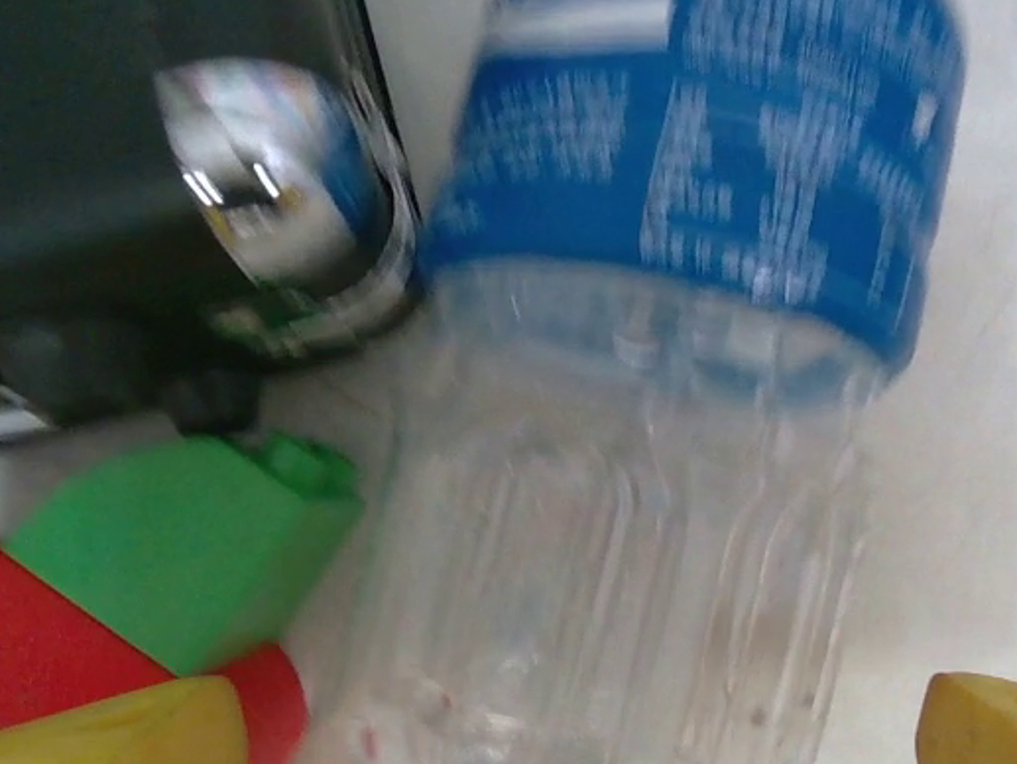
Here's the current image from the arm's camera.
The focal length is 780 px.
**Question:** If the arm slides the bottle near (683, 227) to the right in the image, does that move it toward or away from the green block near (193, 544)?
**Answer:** Away from

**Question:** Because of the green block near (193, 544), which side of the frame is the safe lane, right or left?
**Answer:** Right

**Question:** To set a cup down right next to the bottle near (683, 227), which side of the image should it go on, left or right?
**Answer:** Right

